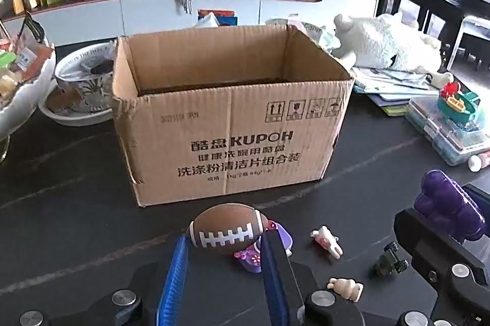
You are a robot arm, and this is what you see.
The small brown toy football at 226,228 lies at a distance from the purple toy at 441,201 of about 9.2cm.
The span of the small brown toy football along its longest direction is 3.0cm.
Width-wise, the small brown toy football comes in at 2.0cm.
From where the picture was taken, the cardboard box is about 27.6cm away.
